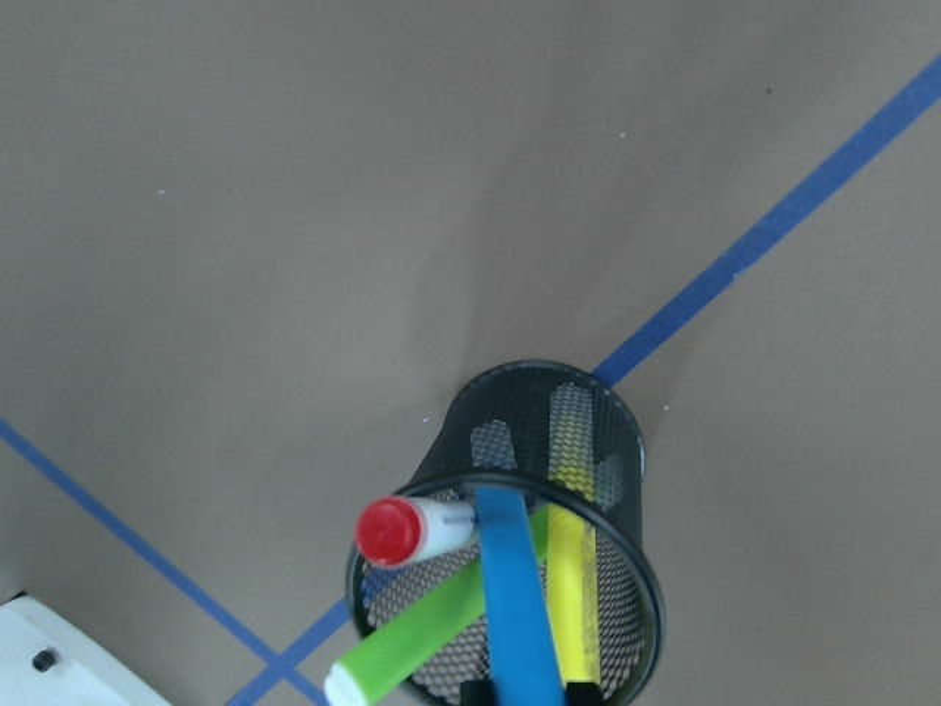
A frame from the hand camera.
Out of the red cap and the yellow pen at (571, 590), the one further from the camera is the yellow pen.
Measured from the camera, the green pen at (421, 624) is seven inches away.
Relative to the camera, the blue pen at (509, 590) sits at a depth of six inches.
